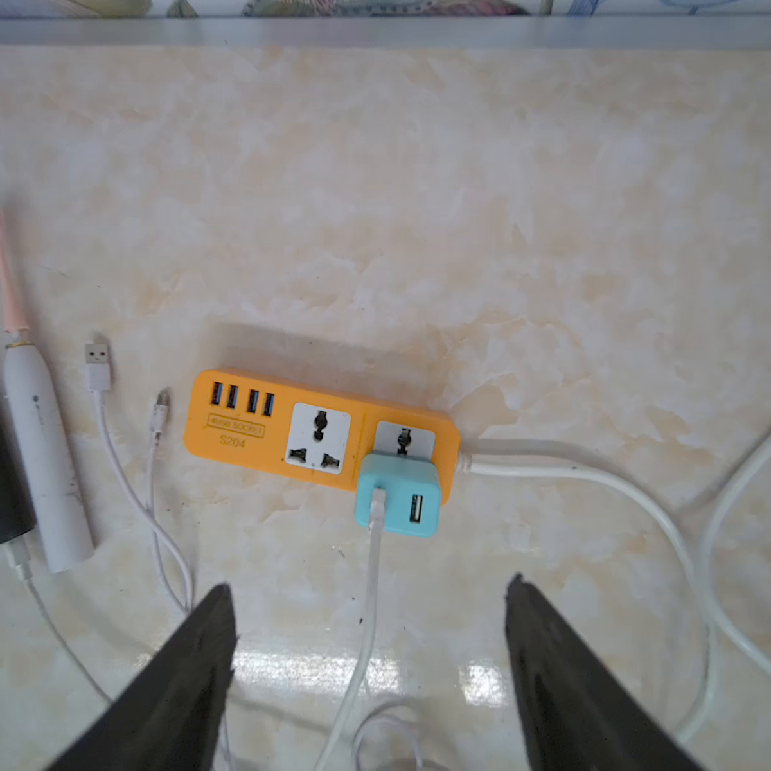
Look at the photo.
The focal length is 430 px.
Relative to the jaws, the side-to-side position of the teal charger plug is 16 millimetres right.
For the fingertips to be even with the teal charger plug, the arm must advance 93 millimetres.
